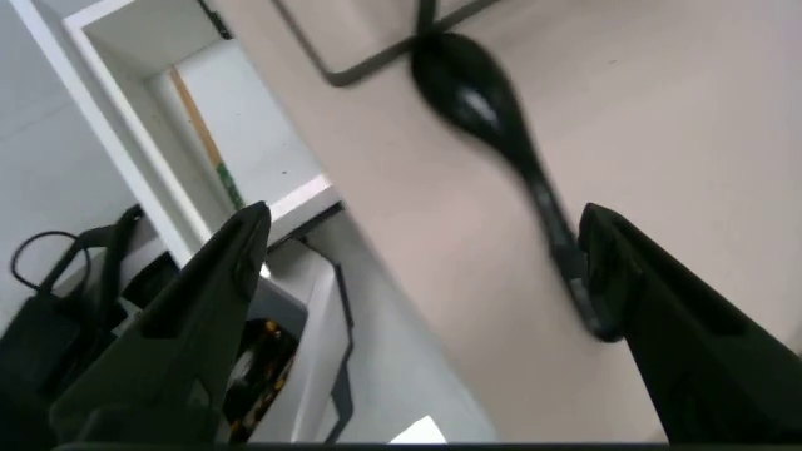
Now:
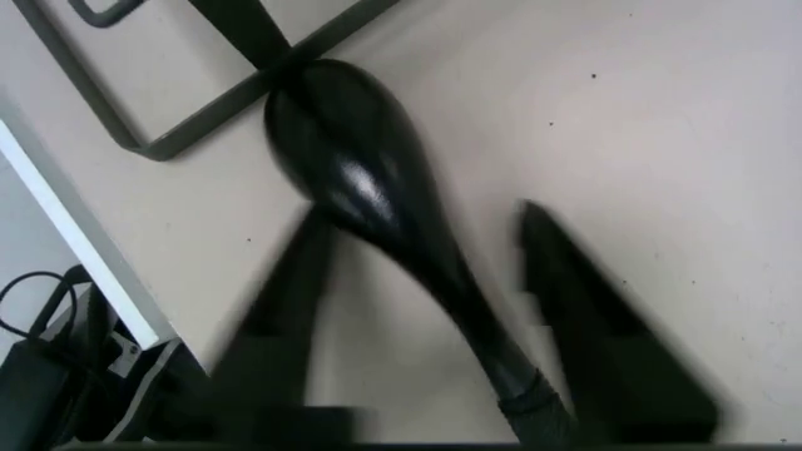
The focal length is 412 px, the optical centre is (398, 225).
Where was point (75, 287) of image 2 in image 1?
[89, 249]
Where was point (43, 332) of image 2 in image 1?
[54, 288]
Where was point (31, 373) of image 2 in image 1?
[44, 326]
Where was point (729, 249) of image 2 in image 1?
[686, 153]
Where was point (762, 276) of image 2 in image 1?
[702, 168]
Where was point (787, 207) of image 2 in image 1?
[716, 132]
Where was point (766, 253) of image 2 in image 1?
[704, 155]
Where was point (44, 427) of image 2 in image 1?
[52, 379]
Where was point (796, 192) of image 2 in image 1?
[720, 124]
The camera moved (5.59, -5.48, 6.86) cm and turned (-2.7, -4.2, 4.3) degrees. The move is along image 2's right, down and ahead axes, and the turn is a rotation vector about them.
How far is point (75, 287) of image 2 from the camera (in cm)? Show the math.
Same point in image 1: (89, 249)
Lens distortion: small
Corrected for the turn = (89, 249) rotated by (2.7, 4.2, -4.3) degrees = (136, 250)
Shift in x = 136 - 75 = 61 px
Pixels from centre = 136 - 398 = -262 px
Depth = (focal length * move right - pixels from centre * move ahead) / shift = (412 * 5.59 - (-262) * 6.86) / 61 = (2303.08 - (-1797.32)) / 61 = 4100.4 / 61 = 67.2 cm
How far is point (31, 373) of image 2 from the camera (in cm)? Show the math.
Same point in image 1: (44, 326)
Lens distortion: small
Corrected for the turn = (44, 326) rotated by (2.7, 4.2, -4.3) degrees = (104, 324)
Shift in x = 104 - 31 = 73 px
Pixels from centre = 104 - 398 = -294 px
Depth = (focal length * move right - pixels from centre * move ahead) / shift = (412 * 5.59 - (-294) * 6.86) / 73 = (2303.08 - (-2016.84)) / 73 = 4319.92 / 73 = 59.2 cm
